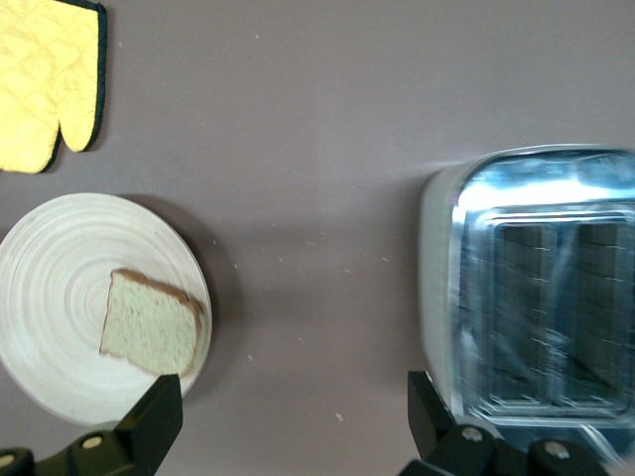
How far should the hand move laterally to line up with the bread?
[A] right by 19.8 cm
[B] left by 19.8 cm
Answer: B
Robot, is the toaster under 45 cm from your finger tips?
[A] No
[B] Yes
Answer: B
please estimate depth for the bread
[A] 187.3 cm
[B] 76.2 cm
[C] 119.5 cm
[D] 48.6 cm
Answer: D
